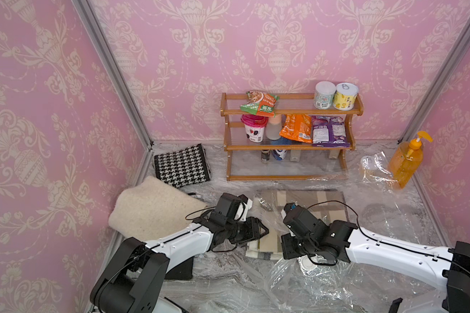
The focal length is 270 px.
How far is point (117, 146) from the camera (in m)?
1.027
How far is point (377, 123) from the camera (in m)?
1.189
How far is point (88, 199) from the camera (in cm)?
85.4
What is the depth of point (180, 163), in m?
1.100
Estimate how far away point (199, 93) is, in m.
1.062
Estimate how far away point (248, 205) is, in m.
0.857
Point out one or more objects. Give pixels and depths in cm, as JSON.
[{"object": "black white houndstooth scarf", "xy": [186, 166], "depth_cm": 108.5}, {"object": "orange snack bag", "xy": [296, 127], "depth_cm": 102.2}, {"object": "yellow white cup can", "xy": [342, 102], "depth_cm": 90.2}, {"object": "red green snack packet", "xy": [260, 103], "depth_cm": 89.1}, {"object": "pink lid yogurt cup", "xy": [254, 125], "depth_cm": 96.2}, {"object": "purple snack bag", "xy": [329, 131], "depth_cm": 101.5}]
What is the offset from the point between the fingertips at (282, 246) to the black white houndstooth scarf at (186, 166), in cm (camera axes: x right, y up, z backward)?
-36.8, 24.5, -26.4
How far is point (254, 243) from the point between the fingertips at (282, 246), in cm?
10.8
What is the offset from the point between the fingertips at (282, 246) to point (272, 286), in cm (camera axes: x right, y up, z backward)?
-3.4, -7.9, 10.2
